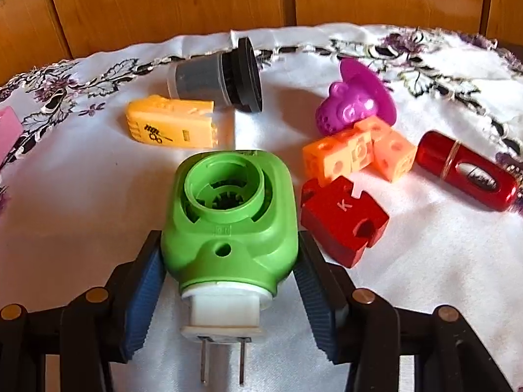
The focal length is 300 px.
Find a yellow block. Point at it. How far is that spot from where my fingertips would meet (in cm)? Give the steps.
Where the fingertips would meet: at (231, 239), depth: about 12.9 cm
Yellow block: at (170, 126), depth: about 19.6 cm
Ahead = object depth - fingertip depth = 19.6 - 12.9 = 6.7 cm
Right of the fingertips: about -4.0 cm
Down from the fingertips: about -5.6 cm
Total distance = sqrt(ahead^2 + right^2 + down^2) = sqrt(6.7^2 + (-4.0)^2 + (-5.6)^2) = 9.6 cm
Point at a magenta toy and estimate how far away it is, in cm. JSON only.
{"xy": [354, 104], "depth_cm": 17.7}
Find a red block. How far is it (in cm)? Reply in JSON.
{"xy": [344, 217], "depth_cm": 13.1}
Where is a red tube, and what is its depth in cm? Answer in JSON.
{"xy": [467, 175], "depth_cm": 13.4}
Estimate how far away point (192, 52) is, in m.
0.338
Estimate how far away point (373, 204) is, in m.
0.133
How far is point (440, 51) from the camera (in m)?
0.284
